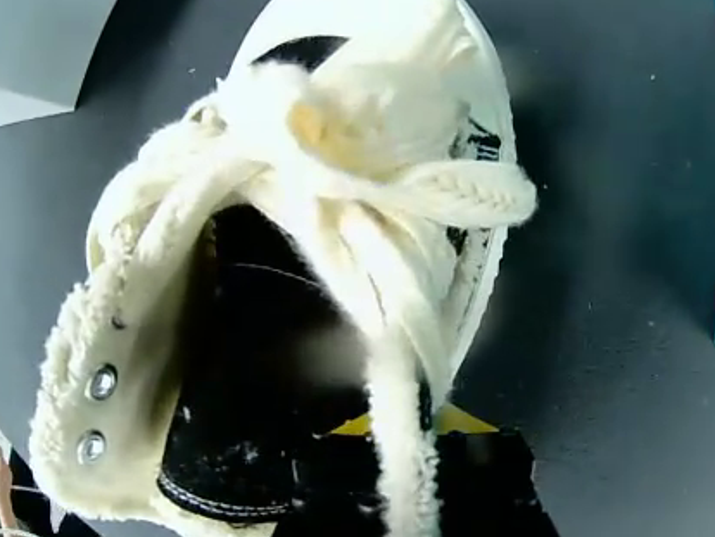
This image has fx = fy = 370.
### Check whether point x=327, y=263 lies at a greater depth than point x=613, y=140.
No

### Determine the distance from point x=607, y=240 to point x=327, y=263. Use a full sentence.
Point x=327, y=263 lies at a distance from point x=607, y=240 of about 4.4 inches.

### depth of point x=622, y=101
Use a full sentence.
Point x=622, y=101 has a depth from the camera of 4.3 inches.

### Point x=607, y=240 is how far from the camera? Use a full sentence.
The range from the camera to point x=607, y=240 is 4.6 inches.

